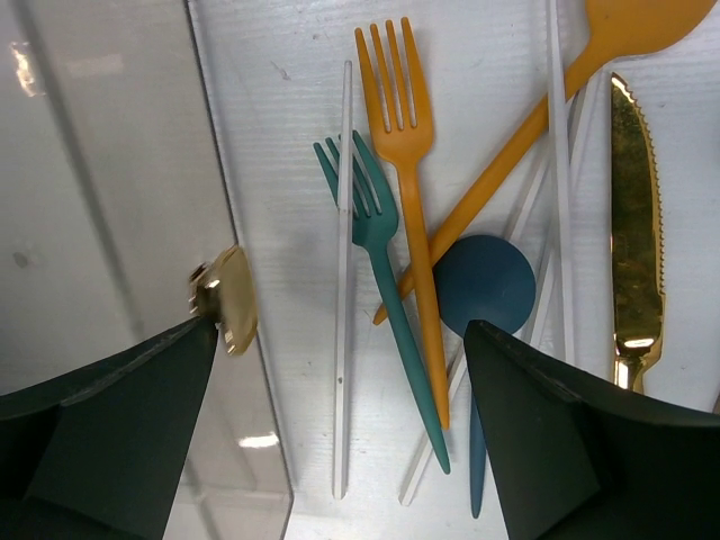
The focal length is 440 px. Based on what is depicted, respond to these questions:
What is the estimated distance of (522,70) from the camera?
0.14m

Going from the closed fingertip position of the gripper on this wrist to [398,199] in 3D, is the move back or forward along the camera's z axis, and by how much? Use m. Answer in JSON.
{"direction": "forward", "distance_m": 0.024}

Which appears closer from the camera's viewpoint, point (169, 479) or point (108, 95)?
point (169, 479)

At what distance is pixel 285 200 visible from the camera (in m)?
0.18

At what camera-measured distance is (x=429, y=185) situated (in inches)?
6.63

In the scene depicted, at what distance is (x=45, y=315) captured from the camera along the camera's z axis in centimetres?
22.9

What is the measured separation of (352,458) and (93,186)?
0.19 meters

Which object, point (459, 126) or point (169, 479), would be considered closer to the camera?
point (169, 479)

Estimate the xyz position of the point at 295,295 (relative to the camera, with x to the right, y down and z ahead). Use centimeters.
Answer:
(-2.7, 0.8, 20.1)

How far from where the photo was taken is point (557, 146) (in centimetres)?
15.3

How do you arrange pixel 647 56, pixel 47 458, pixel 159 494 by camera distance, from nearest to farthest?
1. pixel 47 458
2. pixel 159 494
3. pixel 647 56

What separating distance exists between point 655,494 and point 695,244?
0.14 metres

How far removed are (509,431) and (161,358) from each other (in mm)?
88

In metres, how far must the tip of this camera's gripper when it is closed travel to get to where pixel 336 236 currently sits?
0.05

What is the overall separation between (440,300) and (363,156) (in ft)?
0.22

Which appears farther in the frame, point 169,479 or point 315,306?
point 315,306

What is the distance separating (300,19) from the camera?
0.15m

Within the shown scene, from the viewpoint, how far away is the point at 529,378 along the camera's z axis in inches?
3.76

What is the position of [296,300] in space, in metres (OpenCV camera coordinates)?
(-0.027, 0.011, 0.202)

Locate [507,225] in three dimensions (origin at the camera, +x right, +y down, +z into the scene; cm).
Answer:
(6.0, -2.0, 17.1)

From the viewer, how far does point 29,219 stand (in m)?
0.20

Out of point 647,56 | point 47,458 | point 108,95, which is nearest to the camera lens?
point 47,458

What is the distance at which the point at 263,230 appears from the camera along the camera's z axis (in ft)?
0.61

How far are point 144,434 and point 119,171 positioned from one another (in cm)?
12.7

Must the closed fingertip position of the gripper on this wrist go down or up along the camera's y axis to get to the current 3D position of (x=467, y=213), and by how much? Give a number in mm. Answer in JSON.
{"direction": "up", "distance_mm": 41}

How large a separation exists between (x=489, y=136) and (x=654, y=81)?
53 millimetres

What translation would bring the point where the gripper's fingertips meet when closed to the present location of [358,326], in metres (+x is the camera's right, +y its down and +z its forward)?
(0.007, 0.006, 0.055)
